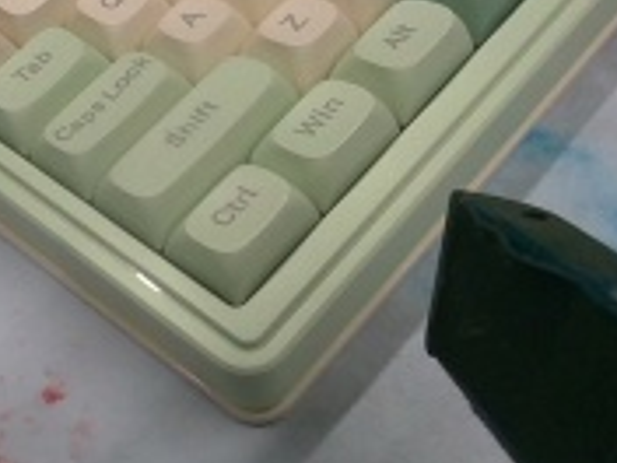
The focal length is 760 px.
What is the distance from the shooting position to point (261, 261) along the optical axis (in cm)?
13.0

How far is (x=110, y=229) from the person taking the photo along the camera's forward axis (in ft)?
0.449

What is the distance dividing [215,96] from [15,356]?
6.7 cm

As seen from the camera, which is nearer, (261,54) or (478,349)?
(478,349)

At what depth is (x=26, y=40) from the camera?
16.1cm

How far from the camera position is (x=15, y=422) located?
142mm

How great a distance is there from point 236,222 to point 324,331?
0.97 inches

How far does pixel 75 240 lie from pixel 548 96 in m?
0.099

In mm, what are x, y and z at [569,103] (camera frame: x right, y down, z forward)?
(52, -26, 175)

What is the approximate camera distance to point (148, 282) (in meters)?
0.133

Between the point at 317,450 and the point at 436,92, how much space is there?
0.071 metres

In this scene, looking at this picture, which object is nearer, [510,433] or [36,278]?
[510,433]

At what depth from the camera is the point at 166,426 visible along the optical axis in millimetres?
140

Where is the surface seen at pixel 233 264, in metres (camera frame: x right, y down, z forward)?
(-0.013, 0.006, 0.127)

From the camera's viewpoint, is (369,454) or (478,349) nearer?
(478,349)

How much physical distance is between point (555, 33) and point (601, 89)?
0.023 metres

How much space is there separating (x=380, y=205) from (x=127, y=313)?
1.97 inches

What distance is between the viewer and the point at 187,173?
5.34 inches

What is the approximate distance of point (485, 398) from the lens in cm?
10.4

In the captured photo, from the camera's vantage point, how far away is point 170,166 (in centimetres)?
13.6

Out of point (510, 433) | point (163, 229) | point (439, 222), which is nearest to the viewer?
point (510, 433)

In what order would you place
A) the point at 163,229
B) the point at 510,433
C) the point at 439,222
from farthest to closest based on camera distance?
the point at 439,222, the point at 163,229, the point at 510,433

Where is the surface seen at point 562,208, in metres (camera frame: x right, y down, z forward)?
(0.047, -0.004, 0.161)
